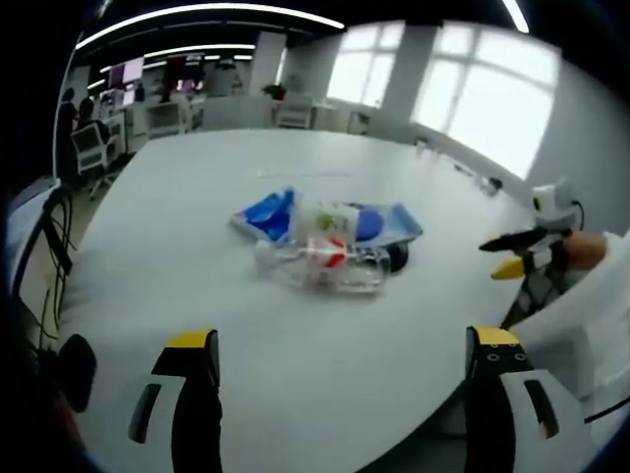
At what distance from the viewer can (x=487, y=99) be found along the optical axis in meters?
1.440

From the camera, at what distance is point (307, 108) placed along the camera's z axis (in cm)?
286.0

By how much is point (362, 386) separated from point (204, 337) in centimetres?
17.6

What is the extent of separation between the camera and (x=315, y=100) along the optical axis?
2.851 meters

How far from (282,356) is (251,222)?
0.653ft

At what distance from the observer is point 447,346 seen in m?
0.225

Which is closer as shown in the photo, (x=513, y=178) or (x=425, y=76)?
(x=513, y=178)

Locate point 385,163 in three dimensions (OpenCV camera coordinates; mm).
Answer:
(288, -304, 835)

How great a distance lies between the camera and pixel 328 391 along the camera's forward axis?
0.580 feet

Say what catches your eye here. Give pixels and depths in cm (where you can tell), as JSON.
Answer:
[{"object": "clear plastic bottle", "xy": [325, 266]}, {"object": "blue packet", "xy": [279, 215], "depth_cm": 36.6}, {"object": "white table", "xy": [192, 223], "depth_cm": 34.5}]

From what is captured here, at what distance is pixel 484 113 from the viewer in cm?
154.3

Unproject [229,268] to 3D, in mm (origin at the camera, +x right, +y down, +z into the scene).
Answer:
(-121, 43, 285)

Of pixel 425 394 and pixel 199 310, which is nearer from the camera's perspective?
pixel 425 394

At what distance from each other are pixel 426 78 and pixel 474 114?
877mm

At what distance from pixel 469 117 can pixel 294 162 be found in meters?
2.388

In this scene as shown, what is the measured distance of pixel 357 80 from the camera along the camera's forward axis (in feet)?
10.100

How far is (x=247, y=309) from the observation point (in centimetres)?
24.1
